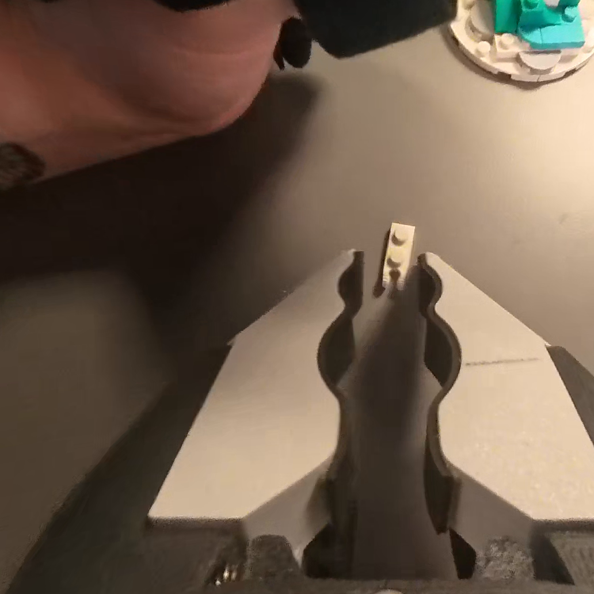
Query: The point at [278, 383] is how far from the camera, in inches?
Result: 3.5 in
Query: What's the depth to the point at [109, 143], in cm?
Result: 15.2 cm
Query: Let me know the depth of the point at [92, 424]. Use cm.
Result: 15.8 cm
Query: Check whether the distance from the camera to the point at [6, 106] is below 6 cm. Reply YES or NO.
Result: NO
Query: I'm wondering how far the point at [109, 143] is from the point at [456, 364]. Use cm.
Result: 12.2 cm
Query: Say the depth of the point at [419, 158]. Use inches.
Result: 6.3 in
